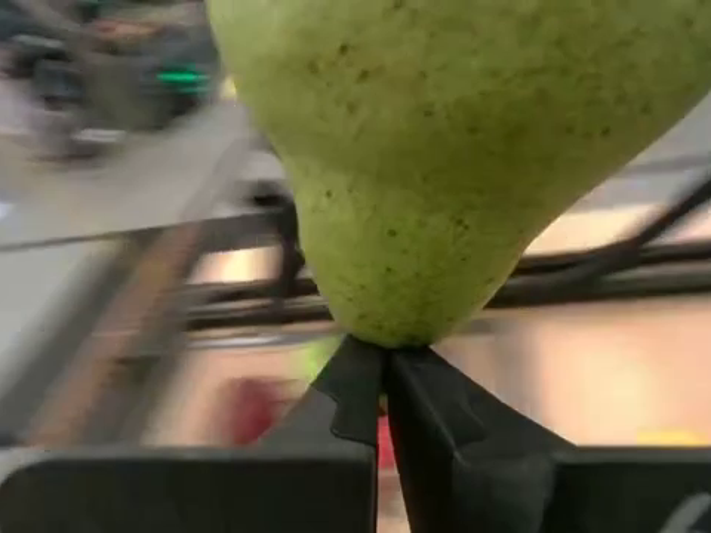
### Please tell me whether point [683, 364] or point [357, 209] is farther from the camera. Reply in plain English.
Point [683, 364] is the farther one.

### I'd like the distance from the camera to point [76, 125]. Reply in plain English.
The camera is 4.14 metres from point [76, 125].

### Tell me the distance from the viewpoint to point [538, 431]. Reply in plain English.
About 0.06 metres.

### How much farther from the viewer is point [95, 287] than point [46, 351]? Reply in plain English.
It's 0.36 metres deeper.

